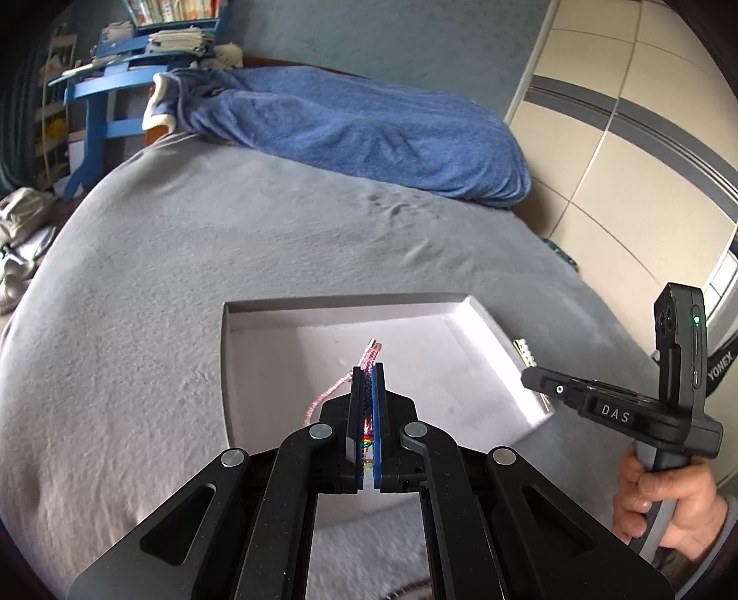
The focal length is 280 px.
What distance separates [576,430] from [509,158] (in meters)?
0.956

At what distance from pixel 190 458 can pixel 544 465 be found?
32.8 cm

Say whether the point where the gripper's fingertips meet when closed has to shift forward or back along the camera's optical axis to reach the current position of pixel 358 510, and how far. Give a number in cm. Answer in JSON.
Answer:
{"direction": "forward", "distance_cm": 3.1}

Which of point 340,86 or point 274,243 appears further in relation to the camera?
point 340,86

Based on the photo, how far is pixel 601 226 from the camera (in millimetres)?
1031

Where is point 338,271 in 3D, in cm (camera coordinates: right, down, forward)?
(-4.1, -4.5, 37.4)

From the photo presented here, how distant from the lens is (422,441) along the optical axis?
73 millimetres

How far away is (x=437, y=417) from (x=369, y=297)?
0.136 m

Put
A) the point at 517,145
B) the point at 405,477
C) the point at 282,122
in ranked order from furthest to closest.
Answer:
the point at 517,145
the point at 282,122
the point at 405,477

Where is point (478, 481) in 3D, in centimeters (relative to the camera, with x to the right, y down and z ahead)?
(3.0, 4.9, 6.4)

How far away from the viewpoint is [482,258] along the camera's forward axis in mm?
568

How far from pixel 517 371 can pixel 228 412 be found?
11.40 inches

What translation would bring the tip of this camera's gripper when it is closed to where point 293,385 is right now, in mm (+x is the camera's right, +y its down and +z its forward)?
(-64, 32, 95)

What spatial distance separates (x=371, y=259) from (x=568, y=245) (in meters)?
1.376

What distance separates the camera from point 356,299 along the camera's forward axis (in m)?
0.284

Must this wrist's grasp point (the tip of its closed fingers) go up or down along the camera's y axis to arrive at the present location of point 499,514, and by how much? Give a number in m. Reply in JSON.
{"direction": "down", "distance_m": 0.017}

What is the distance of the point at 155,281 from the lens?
25.0 centimetres

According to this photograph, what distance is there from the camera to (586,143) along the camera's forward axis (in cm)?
103.0

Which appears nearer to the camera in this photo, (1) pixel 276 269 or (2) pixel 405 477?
(2) pixel 405 477

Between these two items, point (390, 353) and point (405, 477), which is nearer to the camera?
point (405, 477)

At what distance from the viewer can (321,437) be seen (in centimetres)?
7.6

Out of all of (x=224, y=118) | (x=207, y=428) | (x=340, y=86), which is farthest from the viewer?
(x=340, y=86)

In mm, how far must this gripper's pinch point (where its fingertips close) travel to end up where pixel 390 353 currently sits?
156

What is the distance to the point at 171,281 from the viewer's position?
26.1cm

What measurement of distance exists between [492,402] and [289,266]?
0.951 feet

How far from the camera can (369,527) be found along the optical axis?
154mm

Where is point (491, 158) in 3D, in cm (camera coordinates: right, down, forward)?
(43.2, -51.7, 84.1)
